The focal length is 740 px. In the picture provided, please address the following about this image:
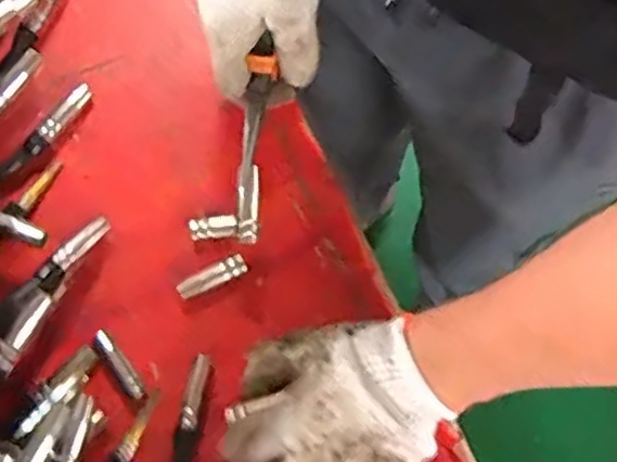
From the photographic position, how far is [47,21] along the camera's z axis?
0.581m

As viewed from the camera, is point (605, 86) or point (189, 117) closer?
point (605, 86)

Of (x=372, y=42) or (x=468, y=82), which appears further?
(x=372, y=42)

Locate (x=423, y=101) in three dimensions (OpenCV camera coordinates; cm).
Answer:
(9.9, -11.2, 64.9)

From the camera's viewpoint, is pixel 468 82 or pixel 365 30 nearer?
pixel 468 82

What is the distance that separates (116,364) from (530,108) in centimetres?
33.9

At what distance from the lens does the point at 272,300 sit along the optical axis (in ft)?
1.813

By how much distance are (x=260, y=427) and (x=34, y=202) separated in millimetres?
243

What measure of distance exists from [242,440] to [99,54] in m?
0.324

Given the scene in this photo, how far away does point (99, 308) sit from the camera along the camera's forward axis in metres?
0.533

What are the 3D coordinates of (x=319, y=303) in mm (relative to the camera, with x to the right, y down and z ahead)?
(8, 54, 555)

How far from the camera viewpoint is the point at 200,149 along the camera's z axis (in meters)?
0.579

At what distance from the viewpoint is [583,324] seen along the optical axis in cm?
36.2

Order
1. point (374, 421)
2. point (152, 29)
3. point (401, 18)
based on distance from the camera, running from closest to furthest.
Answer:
point (374, 421) → point (401, 18) → point (152, 29)

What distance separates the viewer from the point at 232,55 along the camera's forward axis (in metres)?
0.471

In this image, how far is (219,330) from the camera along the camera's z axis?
545mm

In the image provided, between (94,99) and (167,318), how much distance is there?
18.4cm

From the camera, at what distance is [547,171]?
1.906ft

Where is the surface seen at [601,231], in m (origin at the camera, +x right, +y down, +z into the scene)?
(0.148, 0.000, 0.389)

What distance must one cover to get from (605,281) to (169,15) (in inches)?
16.04

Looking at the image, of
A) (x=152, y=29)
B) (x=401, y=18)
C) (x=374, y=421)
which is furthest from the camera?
(x=152, y=29)

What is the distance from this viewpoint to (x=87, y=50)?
1.924ft

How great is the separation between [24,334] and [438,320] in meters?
0.258
